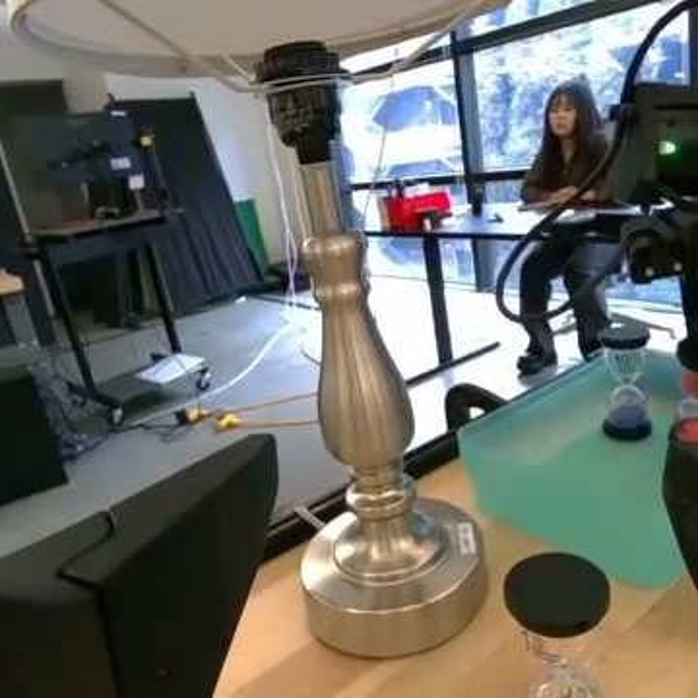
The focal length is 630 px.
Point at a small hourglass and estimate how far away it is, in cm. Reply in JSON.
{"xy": [625, 338], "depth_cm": 58.1}
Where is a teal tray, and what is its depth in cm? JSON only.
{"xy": [565, 483], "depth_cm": 43.0}
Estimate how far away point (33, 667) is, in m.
0.051
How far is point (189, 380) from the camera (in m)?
3.455
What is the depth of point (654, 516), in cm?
38.7
